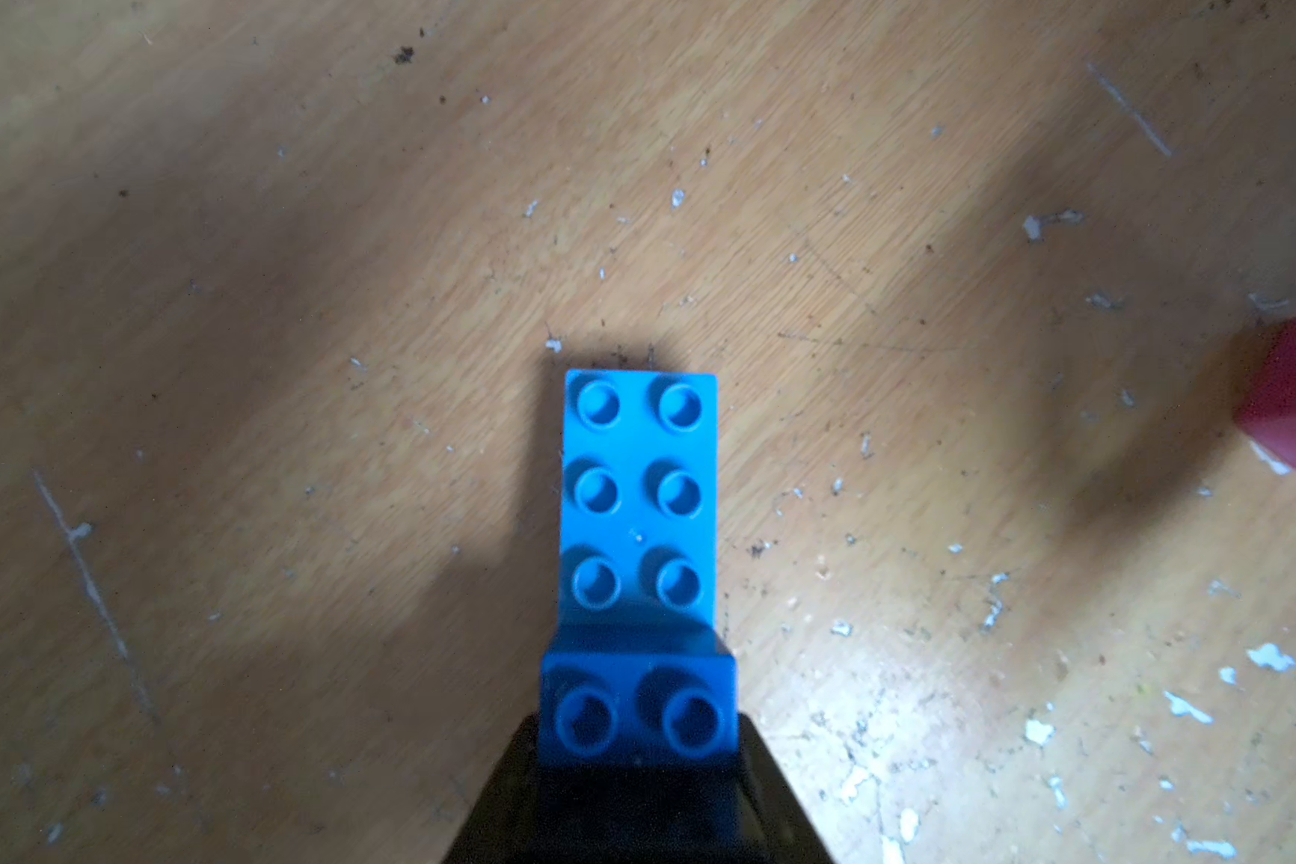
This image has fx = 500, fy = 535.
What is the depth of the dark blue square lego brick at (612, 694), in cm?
7.9
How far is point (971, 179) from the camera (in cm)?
12.6
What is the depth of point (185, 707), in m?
0.11
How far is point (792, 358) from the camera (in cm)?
12.0
